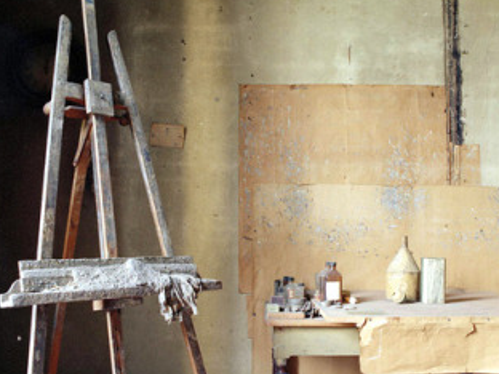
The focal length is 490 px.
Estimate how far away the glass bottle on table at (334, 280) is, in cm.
255.1
